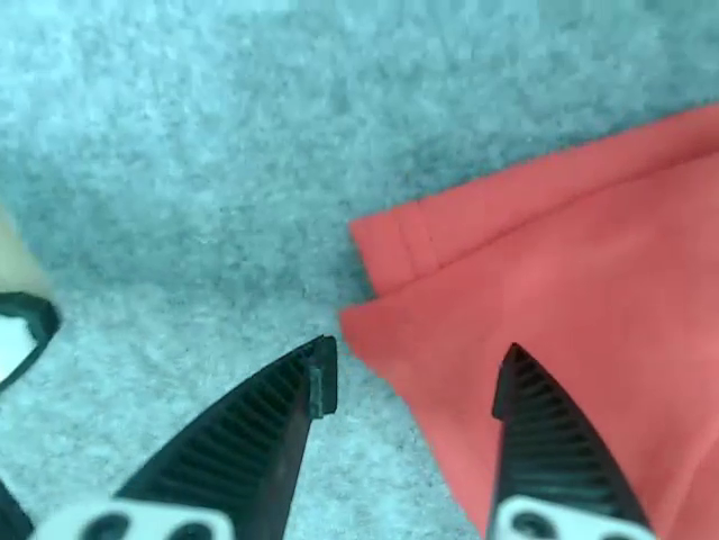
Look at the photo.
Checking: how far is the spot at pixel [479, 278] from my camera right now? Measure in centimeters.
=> 13.1
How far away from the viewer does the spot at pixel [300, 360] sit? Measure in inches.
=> 4.8
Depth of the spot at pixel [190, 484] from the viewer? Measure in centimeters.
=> 8.2
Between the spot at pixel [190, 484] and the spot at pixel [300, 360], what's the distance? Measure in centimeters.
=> 4.3
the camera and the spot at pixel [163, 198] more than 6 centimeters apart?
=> yes
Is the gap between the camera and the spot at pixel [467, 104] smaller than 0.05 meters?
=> no
